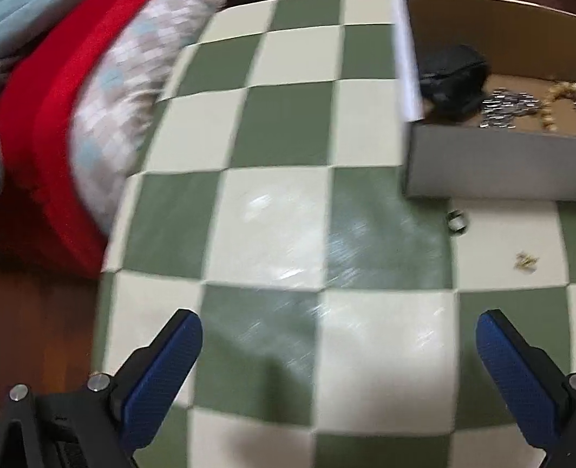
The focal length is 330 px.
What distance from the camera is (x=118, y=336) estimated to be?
20.8 centimetres

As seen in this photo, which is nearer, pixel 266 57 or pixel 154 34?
pixel 266 57

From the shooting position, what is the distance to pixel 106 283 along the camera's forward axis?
22.6 centimetres

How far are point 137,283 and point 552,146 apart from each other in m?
0.266

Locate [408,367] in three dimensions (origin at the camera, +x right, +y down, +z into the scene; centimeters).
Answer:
(6.2, 7.3, 15.9)

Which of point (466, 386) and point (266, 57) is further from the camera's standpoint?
point (266, 57)

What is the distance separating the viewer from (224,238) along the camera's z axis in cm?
21.3

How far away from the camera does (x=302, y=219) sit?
205 mm

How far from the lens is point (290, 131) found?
23.1 centimetres

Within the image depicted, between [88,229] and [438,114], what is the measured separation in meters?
0.373

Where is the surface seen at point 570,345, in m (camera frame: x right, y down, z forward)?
(0.161, 0.071, 0.134)

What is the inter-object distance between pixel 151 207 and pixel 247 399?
152 millimetres

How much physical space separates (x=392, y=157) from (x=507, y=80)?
0.127m

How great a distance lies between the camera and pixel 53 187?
11.71 inches

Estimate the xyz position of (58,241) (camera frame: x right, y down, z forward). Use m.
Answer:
(-0.343, 0.017, 0.407)

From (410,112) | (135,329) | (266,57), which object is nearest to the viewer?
(410,112)

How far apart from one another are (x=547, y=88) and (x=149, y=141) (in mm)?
343

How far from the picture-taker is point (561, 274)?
0.490 feet

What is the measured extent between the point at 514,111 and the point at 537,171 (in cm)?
8.1

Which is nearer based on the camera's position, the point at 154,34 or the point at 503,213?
the point at 503,213

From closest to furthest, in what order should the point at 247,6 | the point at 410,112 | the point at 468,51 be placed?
the point at 410,112, the point at 468,51, the point at 247,6

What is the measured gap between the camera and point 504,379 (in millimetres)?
78

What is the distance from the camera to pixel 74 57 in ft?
0.955
